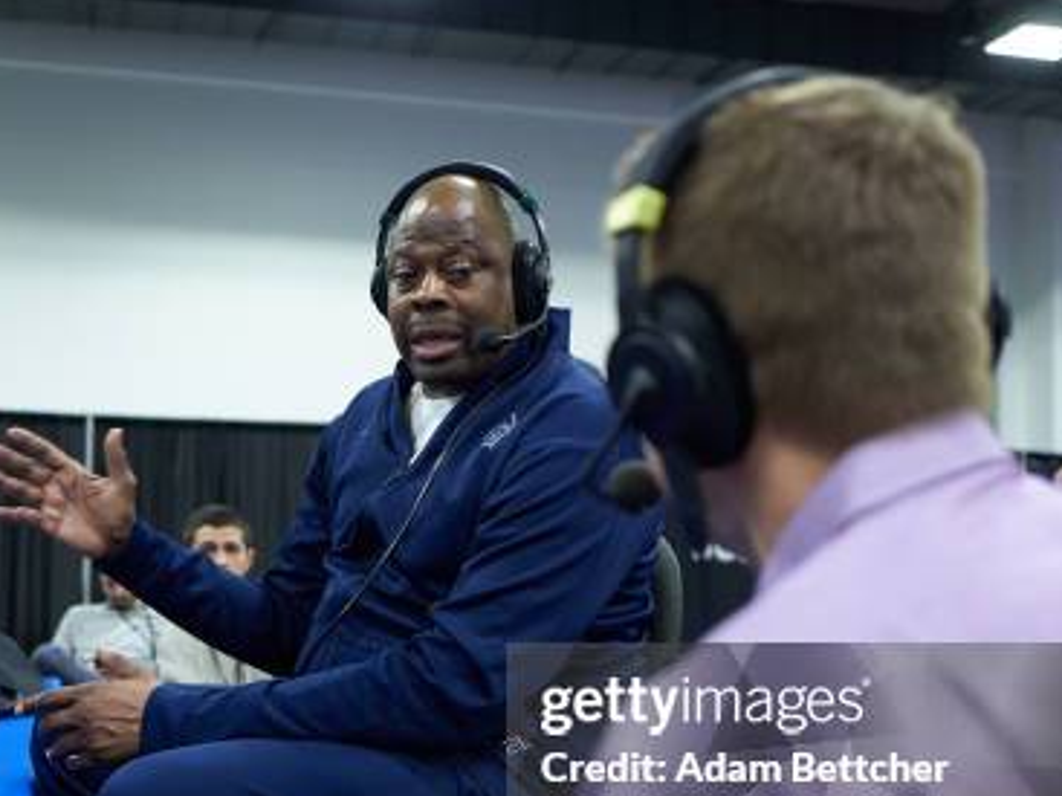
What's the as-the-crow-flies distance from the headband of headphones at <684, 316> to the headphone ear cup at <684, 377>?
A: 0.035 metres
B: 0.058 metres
A: 0.035 metres
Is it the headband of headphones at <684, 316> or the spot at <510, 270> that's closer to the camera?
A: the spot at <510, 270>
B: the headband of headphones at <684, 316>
B: the headband of headphones at <684, 316>
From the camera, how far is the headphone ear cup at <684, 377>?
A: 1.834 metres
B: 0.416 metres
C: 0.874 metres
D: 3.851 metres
C: 0.874 metres
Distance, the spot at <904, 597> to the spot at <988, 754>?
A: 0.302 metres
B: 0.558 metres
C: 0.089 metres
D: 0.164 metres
C: 0.089 metres
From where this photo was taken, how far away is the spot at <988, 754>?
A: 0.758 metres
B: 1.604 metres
A: 0.758 metres
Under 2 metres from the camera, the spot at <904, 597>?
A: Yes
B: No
A: Yes
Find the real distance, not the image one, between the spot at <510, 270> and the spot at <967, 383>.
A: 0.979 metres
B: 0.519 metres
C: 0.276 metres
A: 0.979 metres
